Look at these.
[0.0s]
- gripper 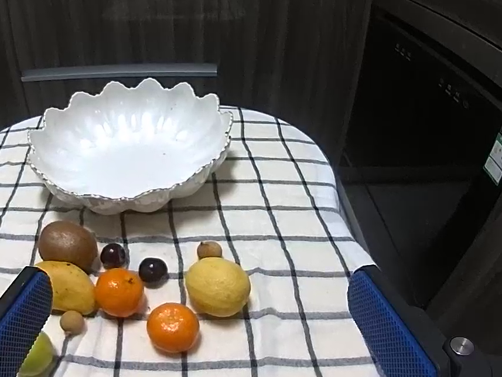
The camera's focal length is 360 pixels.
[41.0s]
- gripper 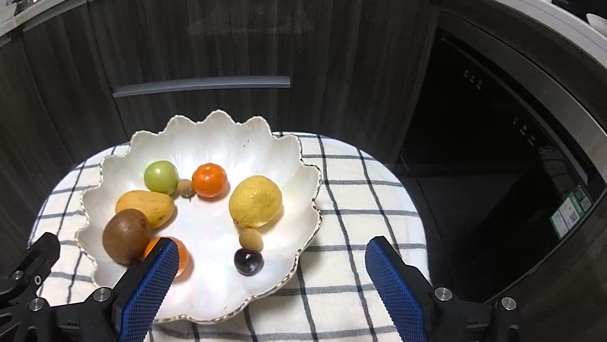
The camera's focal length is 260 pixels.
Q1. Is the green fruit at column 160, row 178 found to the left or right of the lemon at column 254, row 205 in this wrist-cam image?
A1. left

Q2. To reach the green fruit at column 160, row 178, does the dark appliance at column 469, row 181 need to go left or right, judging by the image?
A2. left

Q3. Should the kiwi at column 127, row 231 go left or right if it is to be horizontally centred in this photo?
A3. right

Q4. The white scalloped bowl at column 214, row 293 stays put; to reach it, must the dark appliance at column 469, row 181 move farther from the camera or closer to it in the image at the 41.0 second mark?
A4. closer

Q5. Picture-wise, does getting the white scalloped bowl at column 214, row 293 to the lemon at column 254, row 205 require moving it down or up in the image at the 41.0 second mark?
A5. up

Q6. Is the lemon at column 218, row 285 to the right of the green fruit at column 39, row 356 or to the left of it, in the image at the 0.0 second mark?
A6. right

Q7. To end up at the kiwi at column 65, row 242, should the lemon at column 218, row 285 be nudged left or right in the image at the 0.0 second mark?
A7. left

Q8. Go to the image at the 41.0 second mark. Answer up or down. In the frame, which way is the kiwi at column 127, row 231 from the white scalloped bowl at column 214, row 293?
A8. up

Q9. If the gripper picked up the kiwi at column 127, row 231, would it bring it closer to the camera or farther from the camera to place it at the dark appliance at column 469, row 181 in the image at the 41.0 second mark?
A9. farther

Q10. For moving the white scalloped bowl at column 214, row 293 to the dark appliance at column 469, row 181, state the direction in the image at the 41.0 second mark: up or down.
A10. up

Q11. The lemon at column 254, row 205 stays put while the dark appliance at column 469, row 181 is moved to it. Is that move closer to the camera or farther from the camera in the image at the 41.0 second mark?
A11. closer

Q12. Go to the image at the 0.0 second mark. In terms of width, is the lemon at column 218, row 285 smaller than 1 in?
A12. nope

